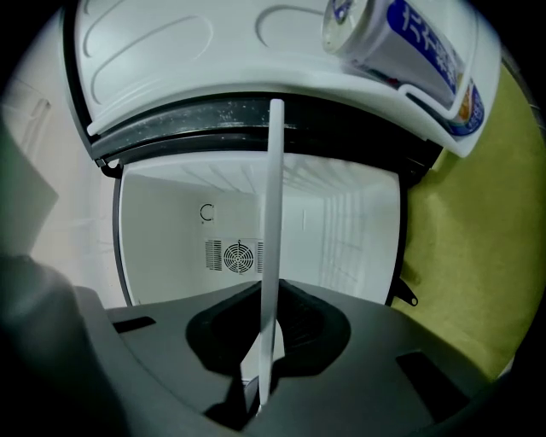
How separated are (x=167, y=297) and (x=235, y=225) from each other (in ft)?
0.778

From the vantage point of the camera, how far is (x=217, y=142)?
0.107 meters

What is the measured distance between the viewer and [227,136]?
0.094 metres

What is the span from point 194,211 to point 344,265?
1.322 ft

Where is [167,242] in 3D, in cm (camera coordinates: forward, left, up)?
(22.7, 22.0, -5.5)

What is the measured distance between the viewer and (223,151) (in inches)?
5.16

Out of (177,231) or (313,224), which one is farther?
(313,224)

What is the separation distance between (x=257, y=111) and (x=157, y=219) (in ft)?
0.833

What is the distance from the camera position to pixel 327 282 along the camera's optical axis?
32.7 centimetres

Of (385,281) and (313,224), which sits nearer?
(385,281)

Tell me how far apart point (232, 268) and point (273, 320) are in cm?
29.5

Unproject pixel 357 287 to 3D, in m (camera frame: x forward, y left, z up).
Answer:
(0.206, -0.169, -0.138)

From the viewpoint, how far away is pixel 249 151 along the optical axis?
133 mm

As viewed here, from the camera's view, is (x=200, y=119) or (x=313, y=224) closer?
(x=200, y=119)

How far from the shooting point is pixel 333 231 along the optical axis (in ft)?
1.060

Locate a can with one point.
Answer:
(409, 47)

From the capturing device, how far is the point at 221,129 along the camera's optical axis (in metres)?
0.085

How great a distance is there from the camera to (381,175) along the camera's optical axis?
0.148 metres
